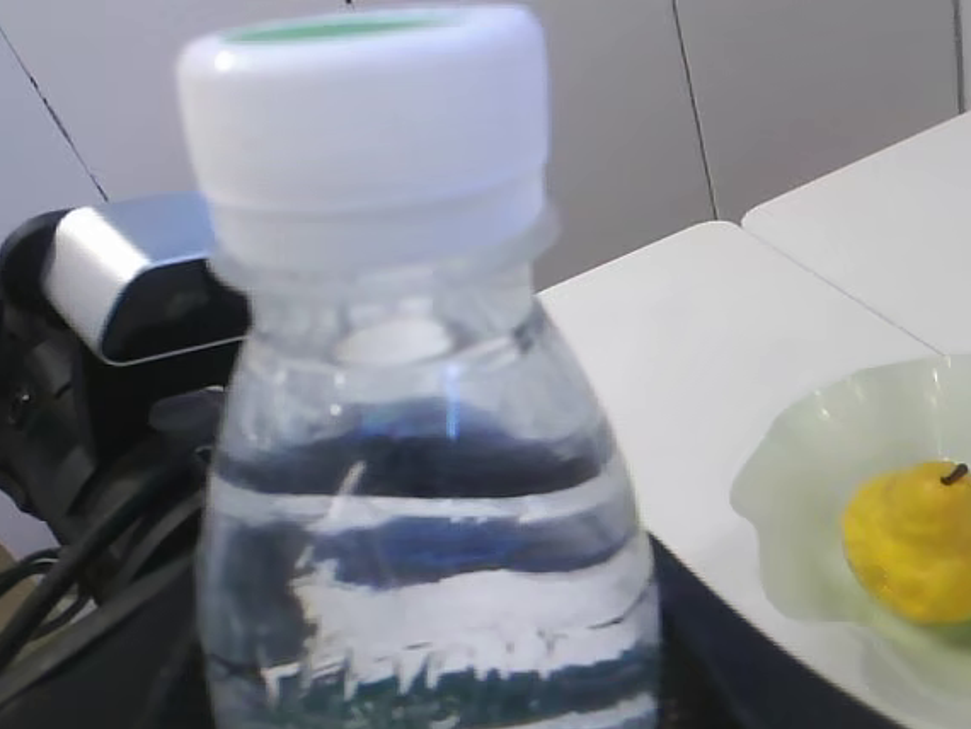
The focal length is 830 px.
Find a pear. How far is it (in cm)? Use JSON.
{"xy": [913, 542], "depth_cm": 38.2}
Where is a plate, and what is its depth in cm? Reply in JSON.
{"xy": [808, 494], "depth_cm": 46.6}
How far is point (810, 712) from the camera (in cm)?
7.3
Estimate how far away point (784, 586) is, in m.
0.415
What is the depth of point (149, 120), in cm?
103.5
